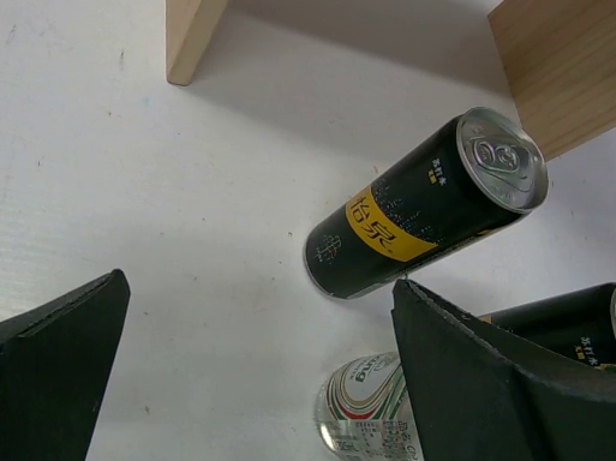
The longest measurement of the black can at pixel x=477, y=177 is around 5.9 inches.
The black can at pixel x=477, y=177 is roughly 2.0 inches across.
